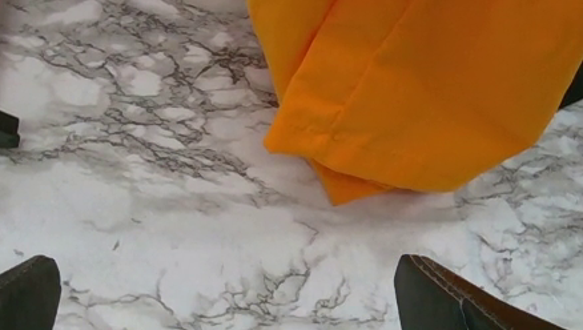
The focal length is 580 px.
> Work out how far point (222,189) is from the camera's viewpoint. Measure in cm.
37.4 centimeters or so.
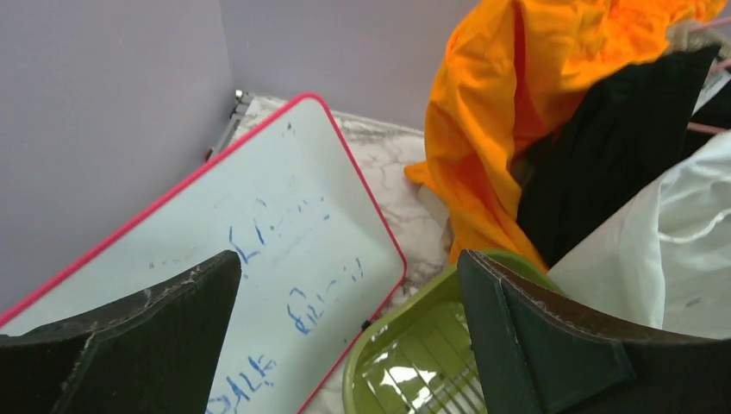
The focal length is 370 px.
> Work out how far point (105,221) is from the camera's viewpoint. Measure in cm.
44.7 centimeters or so.
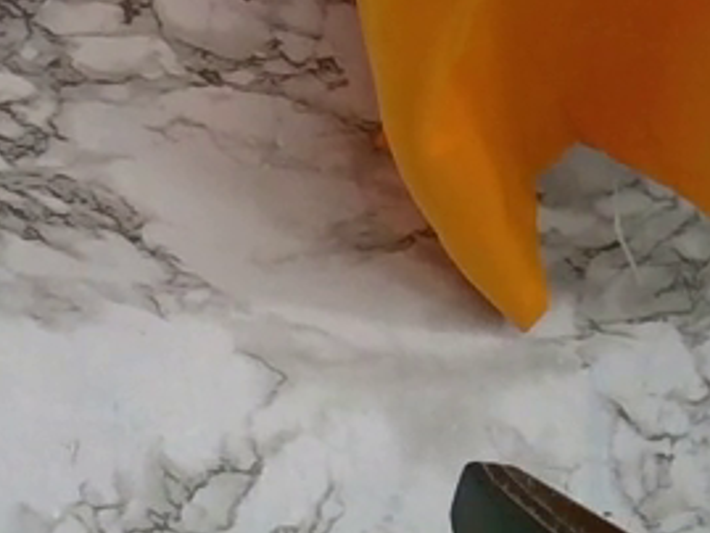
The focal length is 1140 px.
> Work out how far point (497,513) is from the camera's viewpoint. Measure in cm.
13.3 centimeters or so.
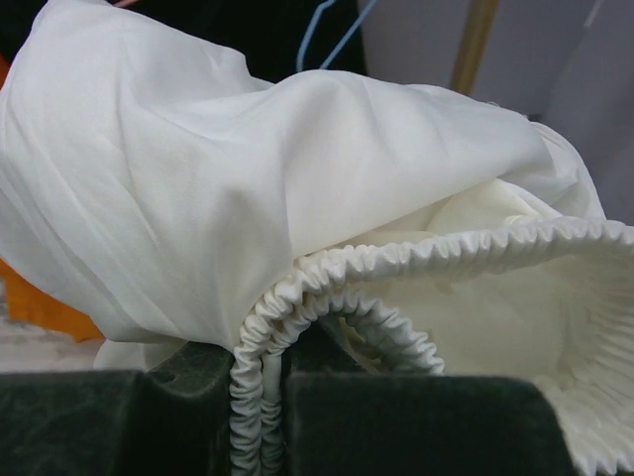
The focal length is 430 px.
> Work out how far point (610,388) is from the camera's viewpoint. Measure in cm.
13.2 centimeters or so.
